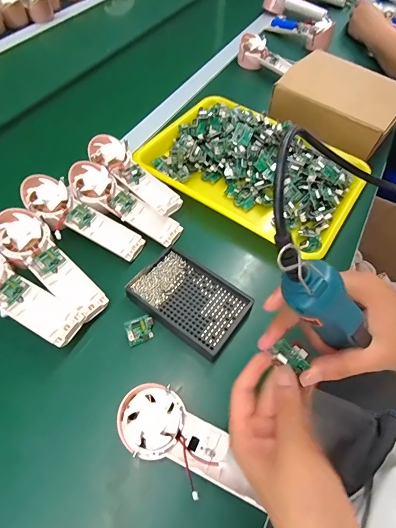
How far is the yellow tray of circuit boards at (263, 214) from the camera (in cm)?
52.3
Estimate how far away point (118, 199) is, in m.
0.450
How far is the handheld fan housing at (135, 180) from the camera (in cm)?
48.0
